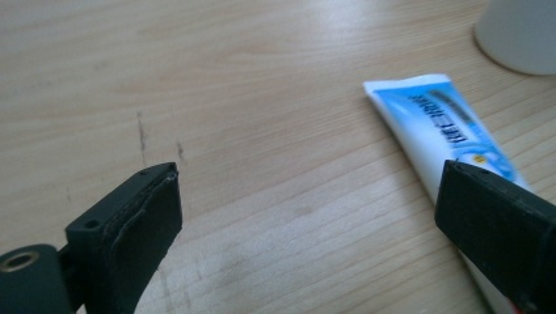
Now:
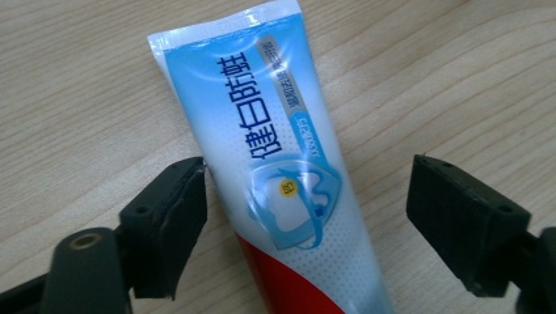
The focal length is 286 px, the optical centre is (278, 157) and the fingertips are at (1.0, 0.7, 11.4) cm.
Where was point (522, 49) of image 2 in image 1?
out of view
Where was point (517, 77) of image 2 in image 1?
out of view
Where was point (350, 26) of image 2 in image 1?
[480, 93]
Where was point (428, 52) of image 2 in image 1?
[538, 111]
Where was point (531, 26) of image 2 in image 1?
out of view
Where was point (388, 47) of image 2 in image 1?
[509, 106]
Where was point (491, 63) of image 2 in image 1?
out of view
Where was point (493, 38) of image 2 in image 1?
out of view
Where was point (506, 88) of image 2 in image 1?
out of view
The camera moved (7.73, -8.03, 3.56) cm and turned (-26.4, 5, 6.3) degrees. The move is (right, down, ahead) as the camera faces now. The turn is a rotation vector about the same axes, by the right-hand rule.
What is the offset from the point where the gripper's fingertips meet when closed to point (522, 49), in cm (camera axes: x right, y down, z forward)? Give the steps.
Same point in image 1: out of view, so can't triangulate
Estimated depth ≈ 12.0 cm
Right of the camera ≈ 10.4 cm
Down from the camera ≈ -4.6 cm
From the fingertips = (right, down, depth) − fingertips = (10.4, -4.6, 12.0) − (1.0, 0.7, 11.4) = (9.4, -5.3, 0.6) cm
Between the fingers? no
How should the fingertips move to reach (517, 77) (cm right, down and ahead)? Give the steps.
Same point in image 1: out of view, so can't triangulate
Estimated depth ≈ 11.9 cm
Right of the camera ≈ 10.1 cm
Down from the camera ≈ -3.4 cm
From the fingertips = (right, down, depth) − fingertips = (10.1, -3.4, 11.9) − (1.0, 0.7, 11.4) = (9.1, -4.1, 0.5) cm
Between the fingers? no
